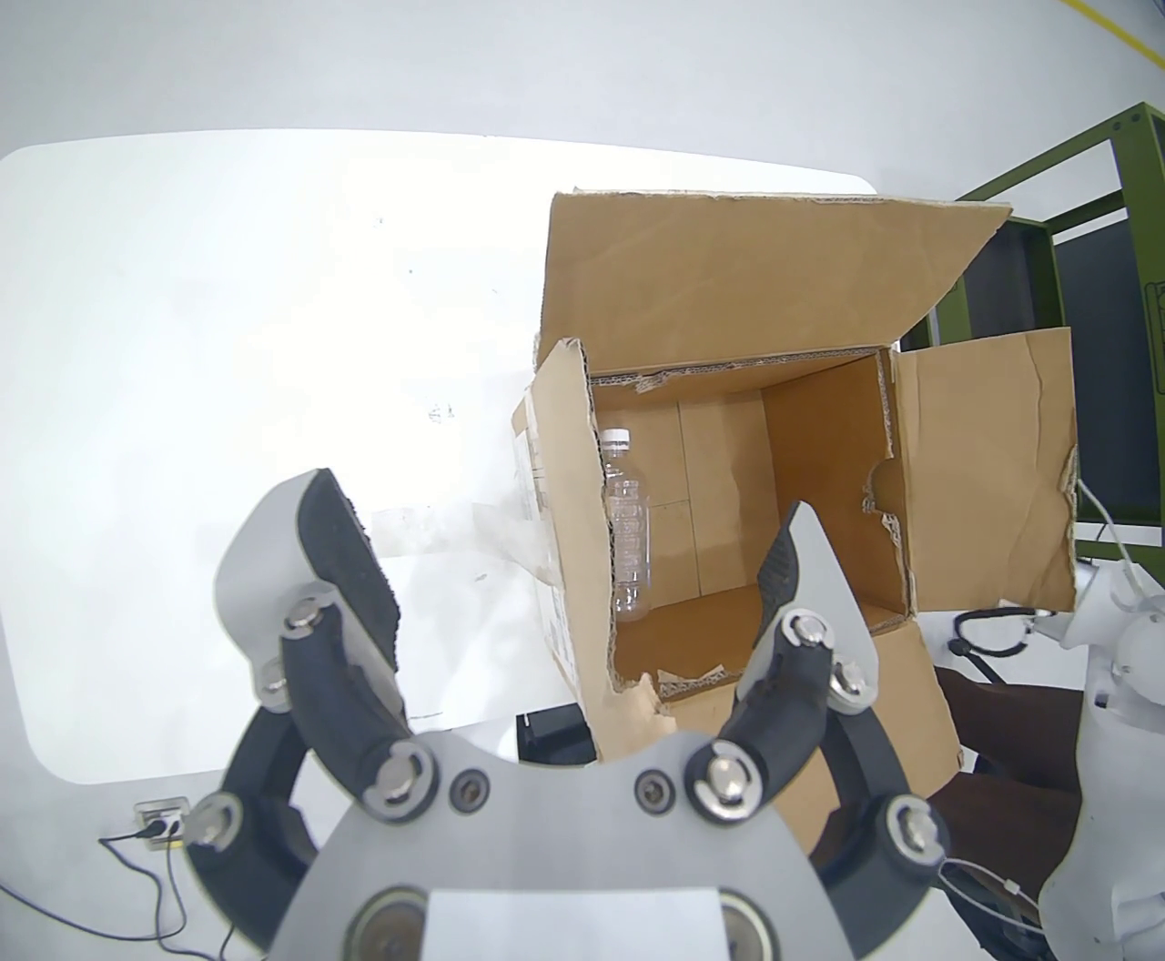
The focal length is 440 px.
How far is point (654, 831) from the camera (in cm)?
5.4
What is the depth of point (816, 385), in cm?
42.4
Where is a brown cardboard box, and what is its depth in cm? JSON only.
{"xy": [738, 328], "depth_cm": 28.9}
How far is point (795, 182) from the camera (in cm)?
51.1
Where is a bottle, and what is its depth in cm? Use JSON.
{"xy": [624, 491], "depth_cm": 42.9}
